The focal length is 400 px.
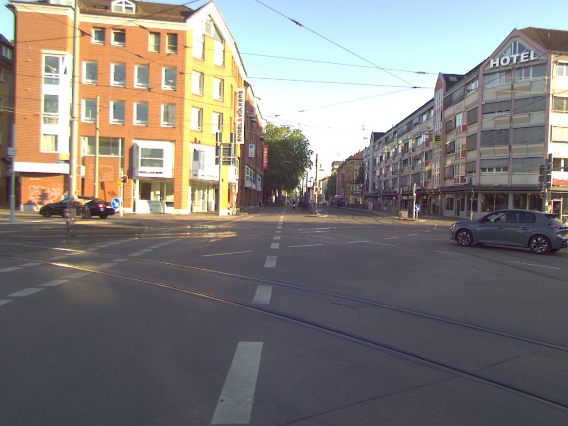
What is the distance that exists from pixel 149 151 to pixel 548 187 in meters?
36.5

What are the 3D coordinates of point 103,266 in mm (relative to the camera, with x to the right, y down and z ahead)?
(-3622, 1040, 8310)

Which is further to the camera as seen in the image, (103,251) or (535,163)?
(535,163)

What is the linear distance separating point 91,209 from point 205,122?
53.8 feet

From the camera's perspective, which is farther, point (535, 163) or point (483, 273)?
point (535, 163)

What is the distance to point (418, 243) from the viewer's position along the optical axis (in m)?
14.3

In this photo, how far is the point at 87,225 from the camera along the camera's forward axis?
19.0m

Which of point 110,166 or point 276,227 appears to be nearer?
point 276,227

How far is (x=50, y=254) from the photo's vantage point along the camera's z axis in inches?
381

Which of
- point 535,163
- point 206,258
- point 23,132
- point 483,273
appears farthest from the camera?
point 535,163

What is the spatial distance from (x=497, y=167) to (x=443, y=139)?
12.5 metres

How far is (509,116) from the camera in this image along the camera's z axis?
3968cm

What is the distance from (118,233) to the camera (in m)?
15.5

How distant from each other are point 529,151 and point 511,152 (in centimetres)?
171

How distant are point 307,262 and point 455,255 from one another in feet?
16.1

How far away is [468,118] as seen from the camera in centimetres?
4615

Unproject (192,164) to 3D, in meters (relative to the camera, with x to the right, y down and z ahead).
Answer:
(-8.44, -4.35, 37.54)

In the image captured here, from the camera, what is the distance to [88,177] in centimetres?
3643

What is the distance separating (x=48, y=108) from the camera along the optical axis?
116ft

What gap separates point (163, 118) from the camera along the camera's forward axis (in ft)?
121

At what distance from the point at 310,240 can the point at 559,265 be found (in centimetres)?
746

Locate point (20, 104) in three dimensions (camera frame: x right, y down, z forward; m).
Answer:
(-22.11, -8.84, 34.97)

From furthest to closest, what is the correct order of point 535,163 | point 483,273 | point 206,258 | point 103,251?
1. point 535,163
2. point 103,251
3. point 206,258
4. point 483,273
